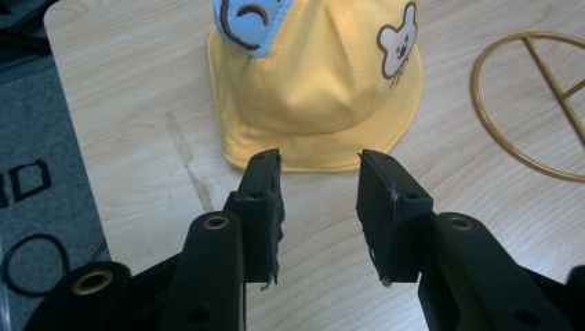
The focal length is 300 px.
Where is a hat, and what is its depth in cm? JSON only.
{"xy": [318, 83], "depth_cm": 19.0}
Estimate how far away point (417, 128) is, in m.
0.265
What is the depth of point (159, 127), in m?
0.266
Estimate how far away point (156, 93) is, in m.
0.280
